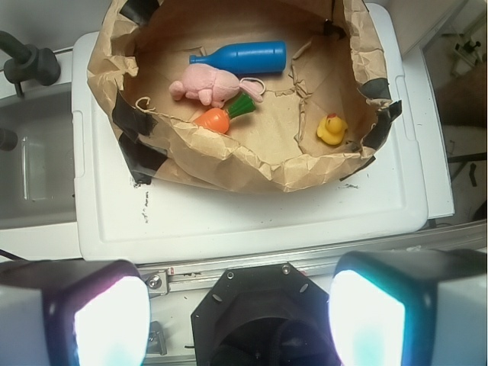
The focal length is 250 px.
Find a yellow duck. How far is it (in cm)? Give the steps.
Location: (331, 130)
Edge pixels: (321, 120), (342, 138)
Size in the image = sqrt((342 - 321)**2 + (138 - 120)**2) = 28 px
Physical size ~ 3.2 cm
Distance = focal length * physical size / size in the image = 250 * 3.2 / 28 = 28.6 cm
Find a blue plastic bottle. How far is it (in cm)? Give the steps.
Location: (255, 57)
Edge pixels: (190, 61), (285, 56)
Size in the image = sqrt((285 - 190)**2 + (61 - 56)**2) = 95 px
Physical size ~ 10.9 cm
Distance = focal length * physical size / size in the image = 250 * 10.9 / 95 = 28.7 cm
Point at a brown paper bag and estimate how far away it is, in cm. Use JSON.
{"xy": [271, 152], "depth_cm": 30.0}
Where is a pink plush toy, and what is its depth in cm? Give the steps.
Location: (209, 84)
Edge pixels: (181, 80), (261, 95)
Size in the image = sqrt((261 - 181)**2 + (95 - 80)**2) = 81 px
Physical size ~ 8.9 cm
Distance = focal length * physical size / size in the image = 250 * 8.9 / 81 = 27.5 cm
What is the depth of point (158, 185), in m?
0.295
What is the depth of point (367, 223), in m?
0.289
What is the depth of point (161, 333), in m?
0.278
